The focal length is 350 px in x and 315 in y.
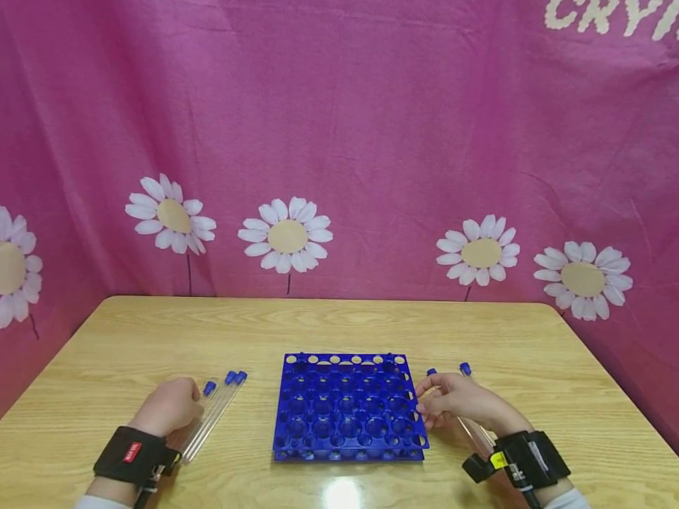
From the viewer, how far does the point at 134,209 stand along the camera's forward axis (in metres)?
0.667

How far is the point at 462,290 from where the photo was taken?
2.627 ft

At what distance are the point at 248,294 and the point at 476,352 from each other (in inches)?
19.06

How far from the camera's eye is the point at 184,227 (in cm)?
70.0

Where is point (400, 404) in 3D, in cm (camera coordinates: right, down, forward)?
(9.3, 25.2, 53.9)

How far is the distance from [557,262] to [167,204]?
79.6 centimetres

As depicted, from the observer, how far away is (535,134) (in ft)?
2.059

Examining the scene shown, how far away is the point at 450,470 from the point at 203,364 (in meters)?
0.427

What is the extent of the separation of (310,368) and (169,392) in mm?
213

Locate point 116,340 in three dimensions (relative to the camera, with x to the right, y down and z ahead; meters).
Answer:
(-0.416, 0.178, 0.651)

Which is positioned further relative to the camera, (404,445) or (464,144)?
(464,144)

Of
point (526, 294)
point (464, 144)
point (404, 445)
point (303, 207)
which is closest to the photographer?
point (404, 445)

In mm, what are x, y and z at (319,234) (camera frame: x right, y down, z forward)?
(-40, -44, 712)

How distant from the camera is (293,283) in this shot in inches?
30.59

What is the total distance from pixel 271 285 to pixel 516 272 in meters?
0.535

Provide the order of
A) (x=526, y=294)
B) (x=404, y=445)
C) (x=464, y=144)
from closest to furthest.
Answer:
(x=404, y=445), (x=464, y=144), (x=526, y=294)

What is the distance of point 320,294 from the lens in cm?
79.5

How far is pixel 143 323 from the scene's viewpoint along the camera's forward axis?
27.40 inches

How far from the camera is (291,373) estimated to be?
0.571 metres

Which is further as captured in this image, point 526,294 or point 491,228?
point 526,294

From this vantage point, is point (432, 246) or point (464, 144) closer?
point (464, 144)

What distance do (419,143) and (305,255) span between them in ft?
1.066

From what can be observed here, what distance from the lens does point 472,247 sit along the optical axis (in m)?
0.729
